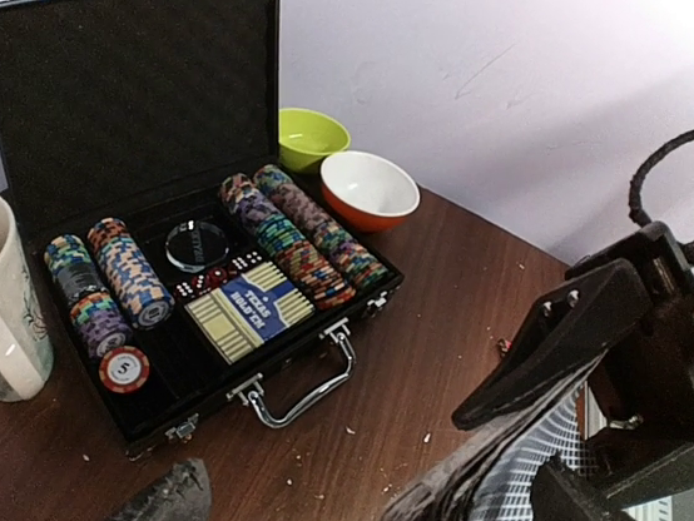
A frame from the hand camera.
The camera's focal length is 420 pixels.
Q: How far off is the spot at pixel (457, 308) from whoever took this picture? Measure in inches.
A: 17.8 in
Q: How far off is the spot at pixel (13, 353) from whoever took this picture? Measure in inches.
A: 6.6 in
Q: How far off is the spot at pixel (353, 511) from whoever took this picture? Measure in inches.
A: 10.8 in
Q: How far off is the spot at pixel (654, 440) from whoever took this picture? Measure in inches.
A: 4.7 in
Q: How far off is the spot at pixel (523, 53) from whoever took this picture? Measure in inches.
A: 19.3 in
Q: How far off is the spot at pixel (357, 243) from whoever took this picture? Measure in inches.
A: 16.1 in
